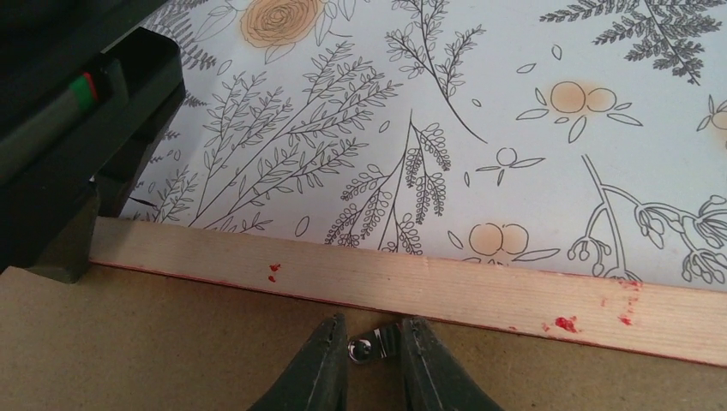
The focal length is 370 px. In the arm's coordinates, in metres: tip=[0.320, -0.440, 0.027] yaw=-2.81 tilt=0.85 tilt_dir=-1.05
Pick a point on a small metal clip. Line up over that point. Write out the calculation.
Small metal clip: pixel (377, 344)
Where the gripper would land: (379, 339)
Offset right in the picture ≈ 0.000 m
Offset up in the picture ≈ -0.001 m
Picture right, in the arm's axes = (cos(yaw), sin(yaw)) = (cos(-2.81), sin(-2.81)) = (-0.946, -0.326)
Picture up, in the arm's axes = (-sin(yaw), cos(yaw)) = (0.326, -0.946)
Move = offset right × picture right + offset up × picture up = 0.000 × (-0.946, -0.326) + (-0.001) × (0.326, -0.946) = (0.000, 0.001) m
Goal = tip + move = (0.320, -0.440) + (0.000, 0.001) = (0.320, -0.439) m
Distance to move = √(0.000² + 0.001²) = 0.001 m
Already lined up (within 0.02 m)? 0.001 < 0.02, so yes
